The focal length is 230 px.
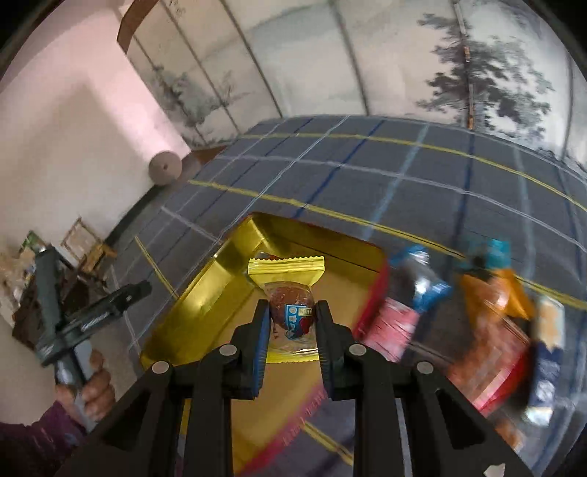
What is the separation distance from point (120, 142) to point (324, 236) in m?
3.092

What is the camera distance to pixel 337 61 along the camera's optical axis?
0.719 metres

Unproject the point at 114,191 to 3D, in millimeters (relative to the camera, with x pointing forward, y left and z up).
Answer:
(2180, 2289, 750)

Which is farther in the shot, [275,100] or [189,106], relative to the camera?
[189,106]

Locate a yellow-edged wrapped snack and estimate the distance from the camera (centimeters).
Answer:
(290, 290), 10.7 centimeters

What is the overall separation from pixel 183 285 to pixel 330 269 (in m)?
0.205

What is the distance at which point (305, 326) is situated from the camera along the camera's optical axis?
9.8 centimetres

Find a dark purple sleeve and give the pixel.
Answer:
[33,440]

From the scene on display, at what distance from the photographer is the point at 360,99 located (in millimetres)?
833

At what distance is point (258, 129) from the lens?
61.9cm

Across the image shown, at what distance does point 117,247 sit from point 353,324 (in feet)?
9.815

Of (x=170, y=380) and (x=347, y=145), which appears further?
(x=347, y=145)

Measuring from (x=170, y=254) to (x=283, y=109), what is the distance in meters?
1.093

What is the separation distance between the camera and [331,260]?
22.9cm

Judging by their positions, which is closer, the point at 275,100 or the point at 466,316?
the point at 466,316

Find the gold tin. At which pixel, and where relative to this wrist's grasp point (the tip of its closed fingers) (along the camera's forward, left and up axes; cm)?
(205, 294), offset (11.7, 10.2, -1.5)

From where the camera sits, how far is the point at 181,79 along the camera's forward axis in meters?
1.211

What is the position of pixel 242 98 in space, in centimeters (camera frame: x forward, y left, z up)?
(115.6, 31.0, 93.6)

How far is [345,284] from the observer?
0.208m

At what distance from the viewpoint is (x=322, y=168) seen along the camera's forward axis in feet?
1.150
